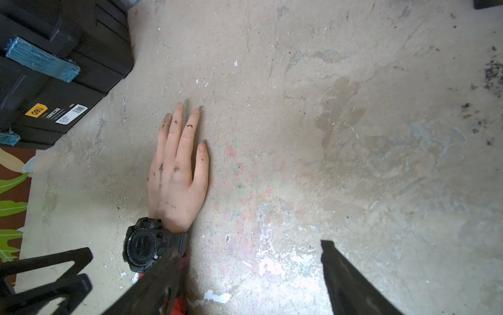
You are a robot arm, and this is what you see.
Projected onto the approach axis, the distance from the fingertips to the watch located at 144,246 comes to 0.08 meters.
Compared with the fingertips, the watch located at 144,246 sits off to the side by 0.12 meters left.
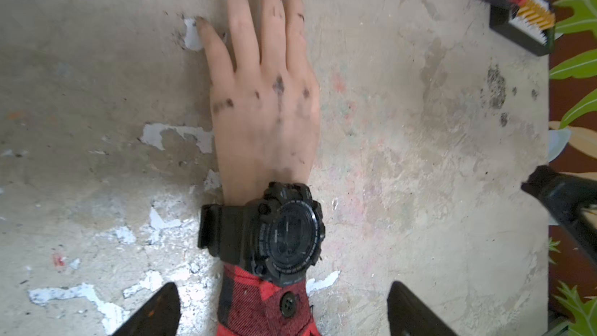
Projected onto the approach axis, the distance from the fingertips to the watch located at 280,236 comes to 0.04 meters.
